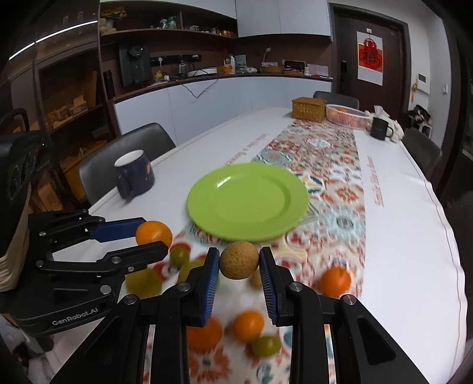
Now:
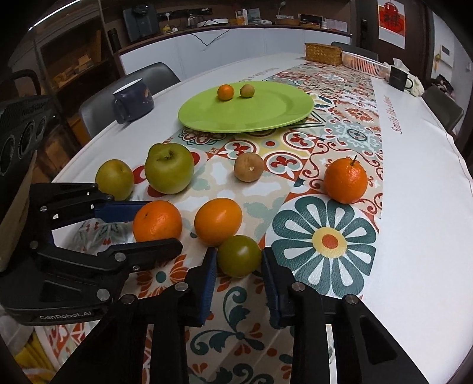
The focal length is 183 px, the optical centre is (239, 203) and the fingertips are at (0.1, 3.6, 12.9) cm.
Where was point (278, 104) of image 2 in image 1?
[277, 194]
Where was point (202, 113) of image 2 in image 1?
[209, 206]
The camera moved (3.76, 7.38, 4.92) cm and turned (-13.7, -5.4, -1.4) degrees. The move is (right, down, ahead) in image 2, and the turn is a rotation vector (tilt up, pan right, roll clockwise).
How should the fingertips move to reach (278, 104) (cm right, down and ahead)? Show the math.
Match in image 1: (277, 194)
Lens distortion: too large to triangulate
Estimated depth ≈ 26.5 cm
Right of the camera ≈ 6.6 cm
Down from the camera ≈ -16.4 cm
From the fingertips = (right, down, depth) - fingertips = (6.6, -16.4, 26.5) - (0.1, 3.6, 12.9) = (6.5, -20.0, 13.6) cm
Between the fingers? no
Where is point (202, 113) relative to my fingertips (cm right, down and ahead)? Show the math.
Match in image 1: (209, 206)
Lens distortion: too large to triangulate
Estimated depth ≈ 27.2 cm
Right of the camera ≈ -6.1 cm
Down from the camera ≈ -15.0 cm
From the fingertips = (right, down, depth) - fingertips = (-6.1, -15.0, 27.2) - (0.1, 3.6, 12.9) = (-6.2, -18.6, 14.3) cm
Between the fingers? no
